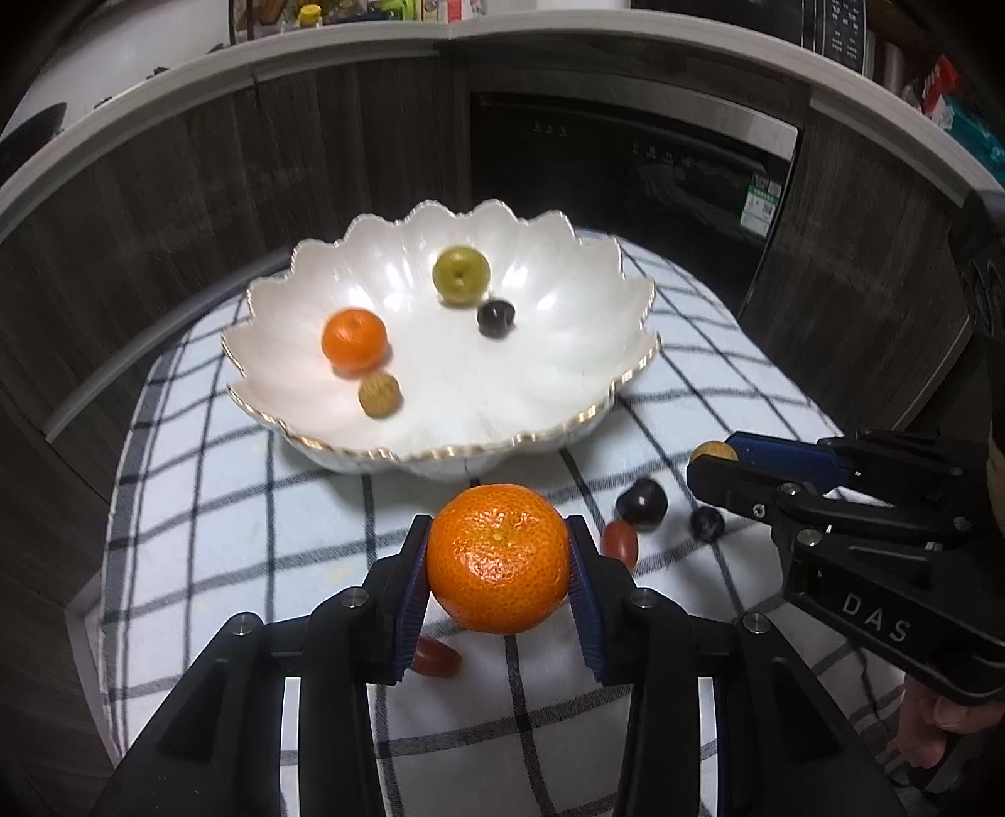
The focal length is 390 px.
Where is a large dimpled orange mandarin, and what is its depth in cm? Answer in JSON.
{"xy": [497, 554], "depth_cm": 9.3}
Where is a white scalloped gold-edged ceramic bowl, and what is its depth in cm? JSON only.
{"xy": [483, 401], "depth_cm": 24.3}
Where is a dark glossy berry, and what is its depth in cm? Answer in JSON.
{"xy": [640, 506], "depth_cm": 18.4}
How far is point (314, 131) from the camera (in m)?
0.438
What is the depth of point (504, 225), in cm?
31.4
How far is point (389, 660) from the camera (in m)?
0.063
